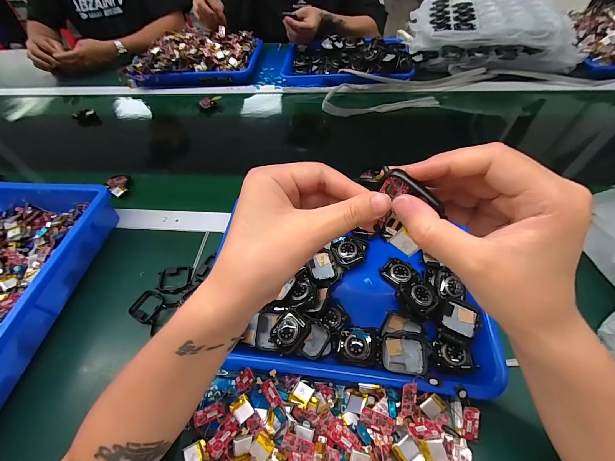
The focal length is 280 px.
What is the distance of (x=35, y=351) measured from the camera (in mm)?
341

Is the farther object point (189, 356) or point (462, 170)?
point (189, 356)

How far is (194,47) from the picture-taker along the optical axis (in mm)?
734

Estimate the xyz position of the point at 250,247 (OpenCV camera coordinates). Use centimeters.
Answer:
(-3.1, 0.9, 15.3)

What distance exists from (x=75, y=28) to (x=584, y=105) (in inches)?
80.50

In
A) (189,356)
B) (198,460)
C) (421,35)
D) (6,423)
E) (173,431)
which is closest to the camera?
(189,356)

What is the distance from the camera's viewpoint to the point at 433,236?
0.14 metres

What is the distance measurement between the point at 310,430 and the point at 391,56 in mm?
750

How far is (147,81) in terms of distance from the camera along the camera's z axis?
0.73m

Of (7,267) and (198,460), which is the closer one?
(198,460)

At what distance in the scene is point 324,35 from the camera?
78.5 cm

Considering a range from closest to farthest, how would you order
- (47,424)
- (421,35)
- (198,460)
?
(198,460) → (47,424) → (421,35)

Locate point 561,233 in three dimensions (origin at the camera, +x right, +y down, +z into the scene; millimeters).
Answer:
(123, 2, 135)

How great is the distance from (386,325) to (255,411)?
6.32 inches

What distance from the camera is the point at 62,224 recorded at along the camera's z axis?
423mm

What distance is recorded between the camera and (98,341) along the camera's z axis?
1.261ft

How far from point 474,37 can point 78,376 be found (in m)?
0.96

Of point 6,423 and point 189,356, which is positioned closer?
point 189,356

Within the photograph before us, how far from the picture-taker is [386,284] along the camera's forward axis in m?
0.35

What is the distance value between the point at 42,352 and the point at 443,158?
18.76 inches

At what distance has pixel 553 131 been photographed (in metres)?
1.34

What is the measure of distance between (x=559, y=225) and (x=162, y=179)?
64.6 centimetres

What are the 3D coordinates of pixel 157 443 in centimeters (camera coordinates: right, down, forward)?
(-11.4, 16.3, 21.1)
